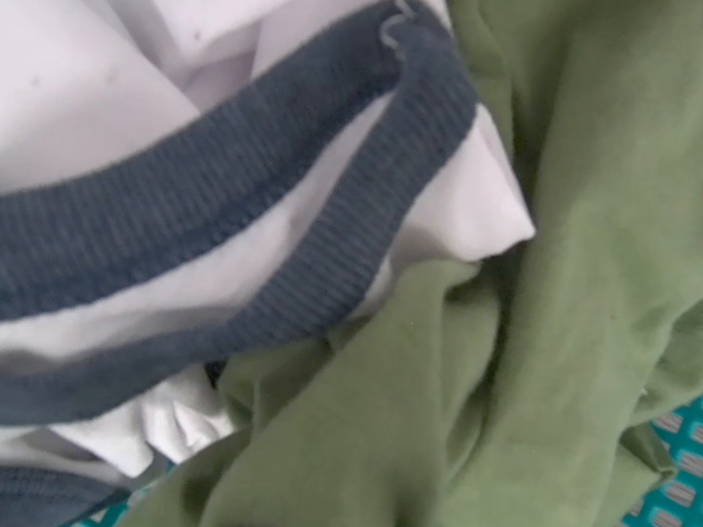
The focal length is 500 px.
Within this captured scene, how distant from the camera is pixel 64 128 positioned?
3.18 inches

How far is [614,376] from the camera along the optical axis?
0.12 metres

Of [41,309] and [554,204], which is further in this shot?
[554,204]

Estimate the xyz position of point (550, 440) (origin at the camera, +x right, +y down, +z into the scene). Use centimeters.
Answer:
(4.5, 3.8, 11.3)

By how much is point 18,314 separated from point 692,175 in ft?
0.44

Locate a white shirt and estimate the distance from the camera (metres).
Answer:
(6, 64), 0.078 metres

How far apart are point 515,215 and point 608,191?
0.03m

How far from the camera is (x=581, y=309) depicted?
11.4 cm

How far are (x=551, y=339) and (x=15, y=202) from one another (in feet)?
0.34

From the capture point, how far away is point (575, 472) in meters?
0.12

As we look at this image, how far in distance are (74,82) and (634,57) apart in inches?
4.31

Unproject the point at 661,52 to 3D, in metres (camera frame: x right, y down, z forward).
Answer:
(0.065, -0.041, 0.113)

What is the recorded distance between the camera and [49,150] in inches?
3.20

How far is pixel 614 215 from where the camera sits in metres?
0.11

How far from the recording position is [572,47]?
12.2cm

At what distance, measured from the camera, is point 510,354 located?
112mm
